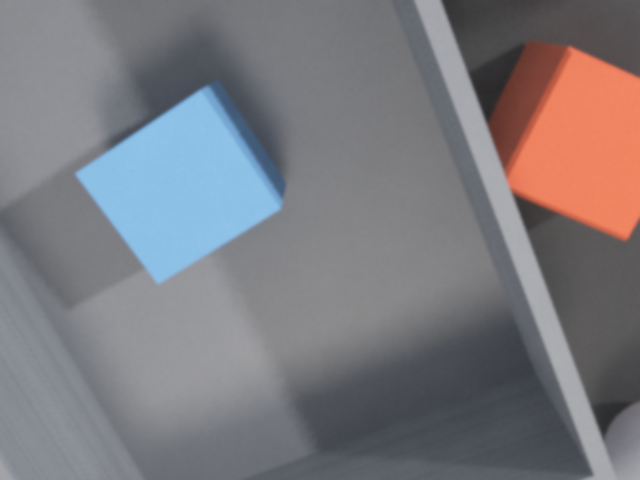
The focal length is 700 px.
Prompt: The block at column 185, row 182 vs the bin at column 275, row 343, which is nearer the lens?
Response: the block

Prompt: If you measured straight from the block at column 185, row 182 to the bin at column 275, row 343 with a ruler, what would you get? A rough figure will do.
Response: 3 inches

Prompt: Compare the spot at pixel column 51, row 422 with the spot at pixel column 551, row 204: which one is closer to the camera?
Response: the spot at pixel column 551, row 204

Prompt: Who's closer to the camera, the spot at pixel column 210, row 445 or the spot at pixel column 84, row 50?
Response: the spot at pixel column 84, row 50

